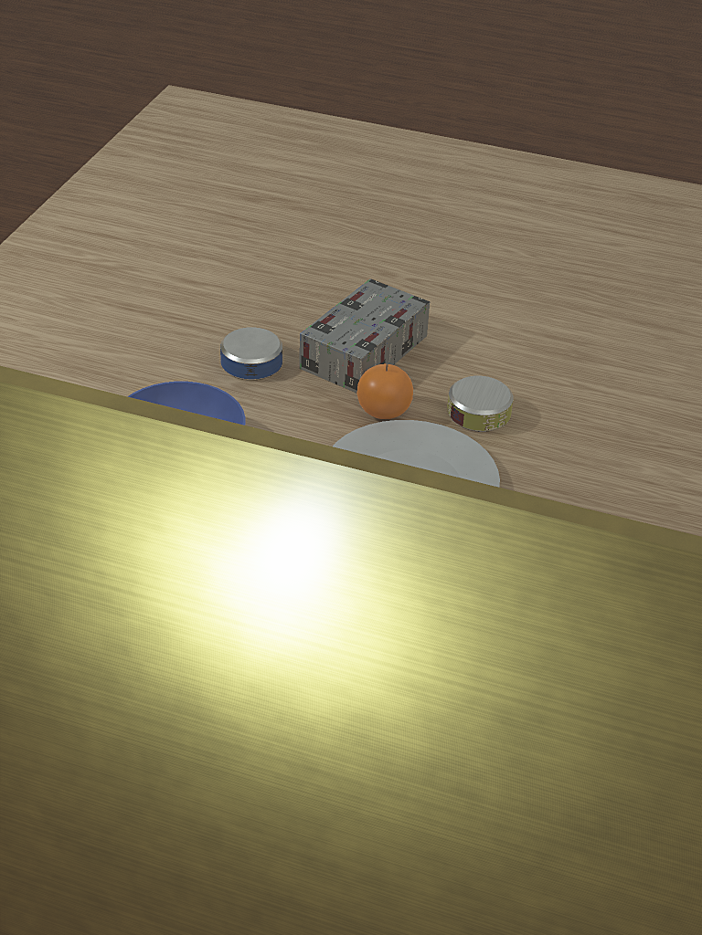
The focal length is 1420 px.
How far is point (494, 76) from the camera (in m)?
4.303
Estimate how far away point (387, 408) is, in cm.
183.6
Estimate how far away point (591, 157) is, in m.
3.917
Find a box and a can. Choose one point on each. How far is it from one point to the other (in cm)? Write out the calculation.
Box: at (363, 333), depth ≈ 192.1 cm
Can: at (480, 404), depth ≈ 185.0 cm
Offset in the image plane ≈ 18.1 cm
Depth offset = 192.1 - 185.0 = 7.1 cm
Total distance = √(offset in the image plane² + depth offset²) = √(18.1² + 7.1²) = 19.4 cm
